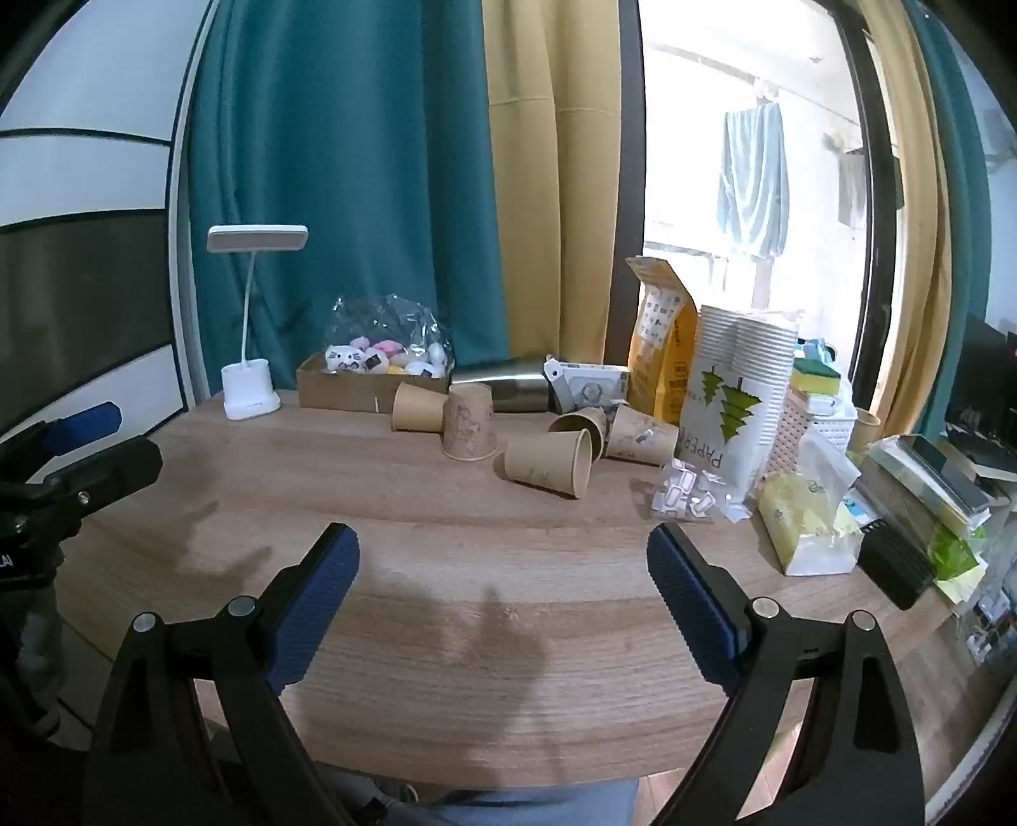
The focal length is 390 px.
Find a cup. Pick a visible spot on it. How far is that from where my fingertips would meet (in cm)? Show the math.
Where the fingertips would meet: pixel (506, 524), depth ≈ 12.9 cm
Cup: pixel (468, 434), depth ≈ 48.4 cm
Ahead = object depth - fingertip depth = 48.4 - 12.9 = 35.5 cm
Right of the fingertips ≈ -4.4 cm
Down from the fingertips ≈ -1.5 cm
Straight-line distance = √(ahead² + right² + down²) = √(35.5² + (-4.4)² + (-1.5)²) = 35.8 cm
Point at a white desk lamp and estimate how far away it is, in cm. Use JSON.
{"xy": [248, 391], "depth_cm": 57.5}
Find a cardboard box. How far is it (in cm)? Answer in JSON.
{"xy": [334, 391], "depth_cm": 59.5}
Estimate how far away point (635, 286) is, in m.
0.709
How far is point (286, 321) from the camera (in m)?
0.657
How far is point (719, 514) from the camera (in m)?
0.377
